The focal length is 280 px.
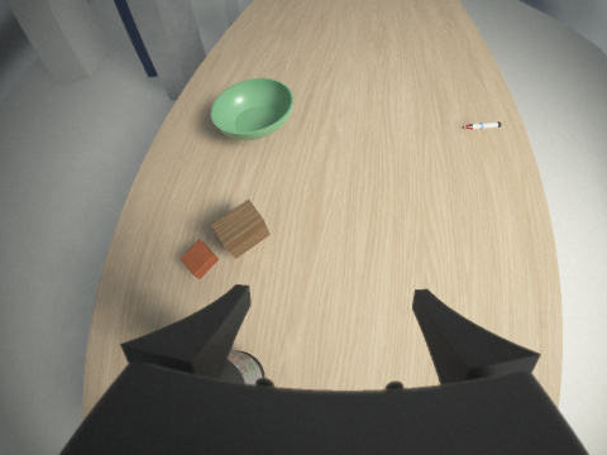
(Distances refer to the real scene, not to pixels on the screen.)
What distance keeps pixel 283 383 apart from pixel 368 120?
0.358 meters

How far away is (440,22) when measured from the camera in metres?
0.525

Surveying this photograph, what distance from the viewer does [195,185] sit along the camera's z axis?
349 mm

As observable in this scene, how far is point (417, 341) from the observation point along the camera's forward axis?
0.855ft

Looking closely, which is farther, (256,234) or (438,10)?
(438,10)

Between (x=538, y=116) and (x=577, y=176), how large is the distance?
46.0 centimetres

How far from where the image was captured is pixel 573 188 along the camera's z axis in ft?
3.292

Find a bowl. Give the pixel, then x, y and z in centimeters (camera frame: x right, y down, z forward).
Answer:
[252,109], at (-8.0, -17.7, 39.2)

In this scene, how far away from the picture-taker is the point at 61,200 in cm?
112.9

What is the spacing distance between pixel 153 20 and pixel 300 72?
0.988 meters

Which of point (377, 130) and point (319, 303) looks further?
point (377, 130)

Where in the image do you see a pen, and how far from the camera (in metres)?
[483, 125], 0.362 metres

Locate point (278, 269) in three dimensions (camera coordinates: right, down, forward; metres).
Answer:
(-0.027, 0.046, 0.300)

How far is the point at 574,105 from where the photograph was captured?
1291mm

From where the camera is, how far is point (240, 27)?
517mm

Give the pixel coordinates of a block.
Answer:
(240,229)

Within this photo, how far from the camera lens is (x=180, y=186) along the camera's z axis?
0.350 m

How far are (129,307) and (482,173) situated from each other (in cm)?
50.5

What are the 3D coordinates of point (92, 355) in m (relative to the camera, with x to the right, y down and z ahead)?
(-0.279, 0.163, 0.266)

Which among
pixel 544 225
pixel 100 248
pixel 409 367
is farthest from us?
pixel 100 248
